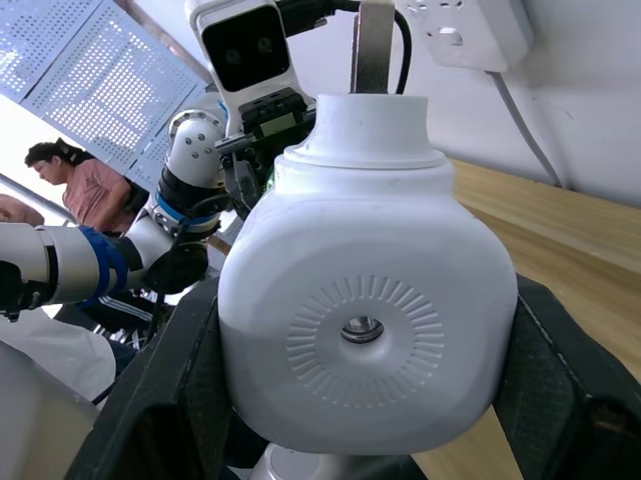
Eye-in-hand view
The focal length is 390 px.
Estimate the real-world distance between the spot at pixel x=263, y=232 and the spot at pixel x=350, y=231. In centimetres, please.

It's about 1.5 cm.

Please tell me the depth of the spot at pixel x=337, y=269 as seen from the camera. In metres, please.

Roughly 0.069 m from the viewpoint.

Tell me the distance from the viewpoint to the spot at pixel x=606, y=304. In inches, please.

Estimated at 12.6 in.

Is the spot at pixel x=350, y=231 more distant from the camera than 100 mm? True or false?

false

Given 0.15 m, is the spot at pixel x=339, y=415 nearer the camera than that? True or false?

true

